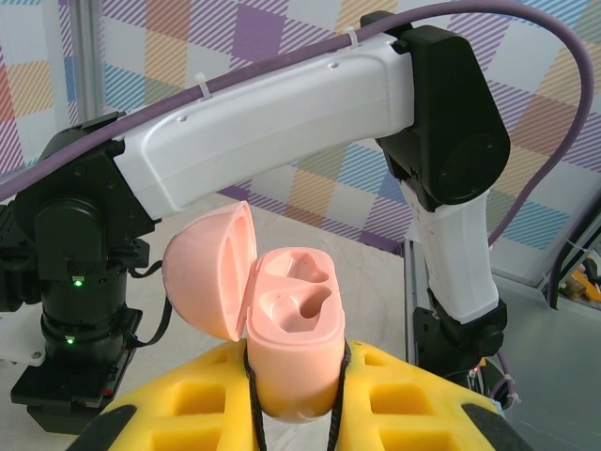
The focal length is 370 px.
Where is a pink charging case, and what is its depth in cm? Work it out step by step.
Position in the image: (285, 295)
Endpoints: (197, 220), (337, 380)
Apparent size = √((337 - 197)² + (380 - 220)²) = 213 px
Actual size ≈ 4.5 cm
Depth = focal length × actual size / apparent size = 370 × 4.5 / 213 = 7.8 cm
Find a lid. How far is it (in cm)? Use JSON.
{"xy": [209, 257], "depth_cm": 7.2}
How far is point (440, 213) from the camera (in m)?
0.295
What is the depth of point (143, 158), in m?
0.205
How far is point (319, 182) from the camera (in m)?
0.774
